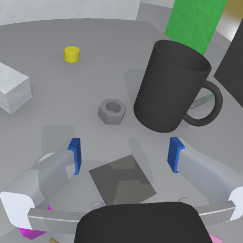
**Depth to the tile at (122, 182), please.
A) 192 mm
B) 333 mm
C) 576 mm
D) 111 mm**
A

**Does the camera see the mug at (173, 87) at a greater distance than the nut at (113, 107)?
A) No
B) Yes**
A

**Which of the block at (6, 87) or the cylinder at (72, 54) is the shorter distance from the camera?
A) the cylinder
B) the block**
B

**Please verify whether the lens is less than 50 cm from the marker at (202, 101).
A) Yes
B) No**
A

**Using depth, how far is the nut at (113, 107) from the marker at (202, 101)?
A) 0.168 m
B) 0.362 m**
A

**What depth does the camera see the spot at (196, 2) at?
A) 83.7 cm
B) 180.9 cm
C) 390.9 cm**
B

